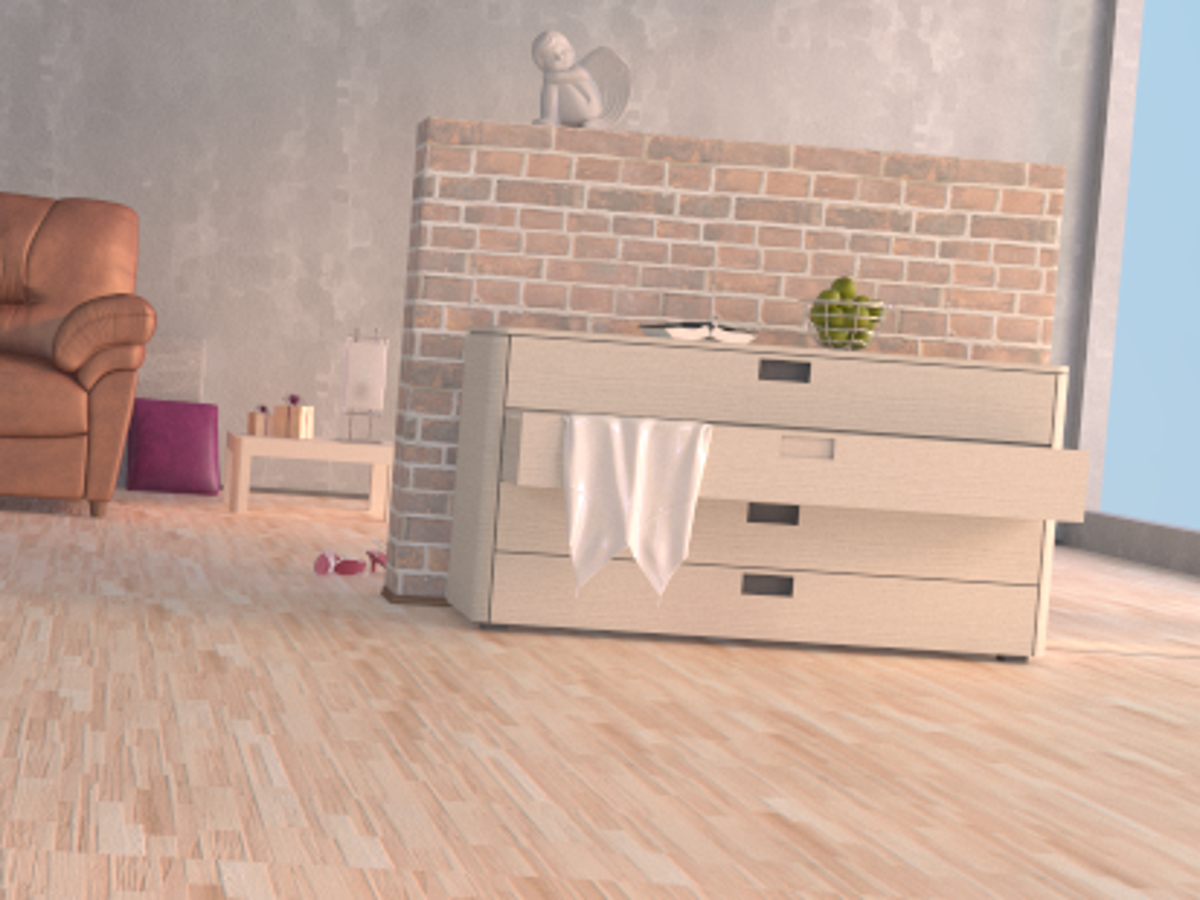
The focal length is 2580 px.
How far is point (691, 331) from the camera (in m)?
5.31
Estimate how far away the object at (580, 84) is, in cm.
566.0
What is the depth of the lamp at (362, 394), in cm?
834.1
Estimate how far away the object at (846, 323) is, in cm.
541.6
